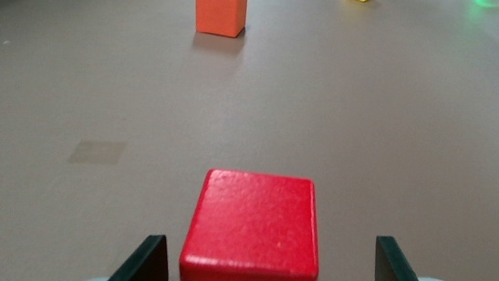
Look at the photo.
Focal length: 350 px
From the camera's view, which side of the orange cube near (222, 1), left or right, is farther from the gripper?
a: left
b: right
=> a
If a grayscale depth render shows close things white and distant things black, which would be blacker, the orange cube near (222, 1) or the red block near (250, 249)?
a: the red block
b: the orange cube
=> b
